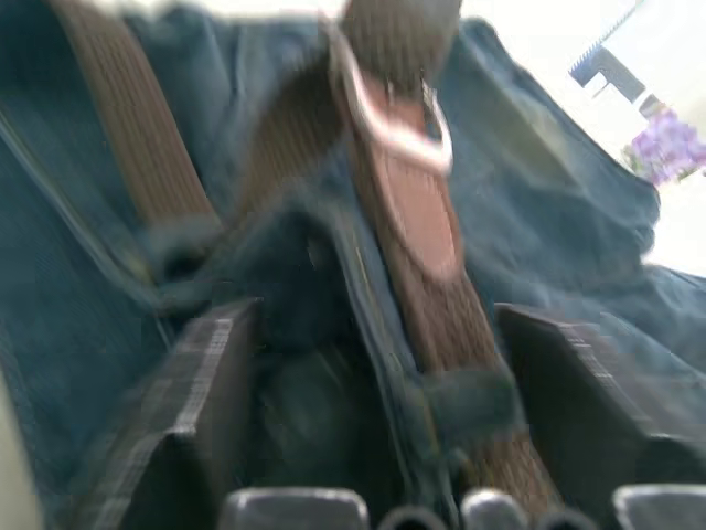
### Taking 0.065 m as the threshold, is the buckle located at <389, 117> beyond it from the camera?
yes

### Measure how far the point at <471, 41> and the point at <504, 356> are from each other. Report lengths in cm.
approx. 39.8 cm

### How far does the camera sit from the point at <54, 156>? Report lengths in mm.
approx. 129 mm

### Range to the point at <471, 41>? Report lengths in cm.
approx. 40.6 cm

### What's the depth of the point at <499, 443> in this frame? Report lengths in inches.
approx. 3.3 in

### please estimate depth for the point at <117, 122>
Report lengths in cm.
approx. 13.1 cm

